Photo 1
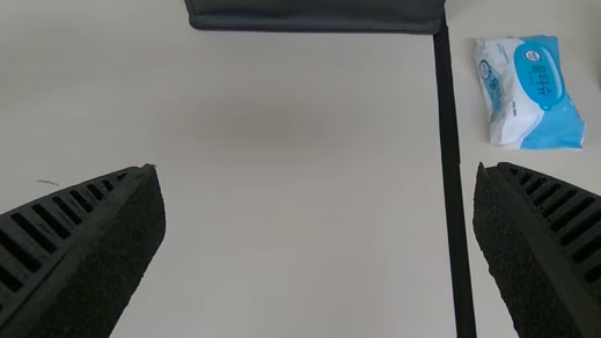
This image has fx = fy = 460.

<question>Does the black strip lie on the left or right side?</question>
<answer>right</answer>
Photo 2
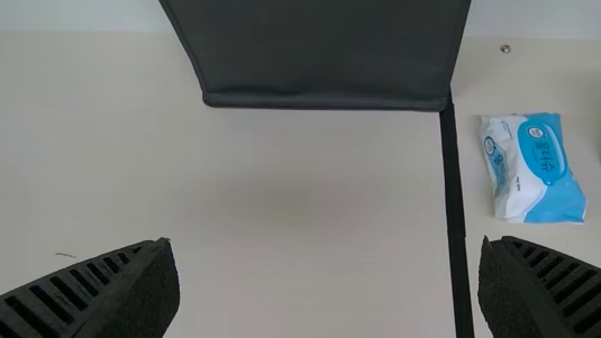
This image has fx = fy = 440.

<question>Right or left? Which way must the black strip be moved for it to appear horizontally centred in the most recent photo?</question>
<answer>left</answer>
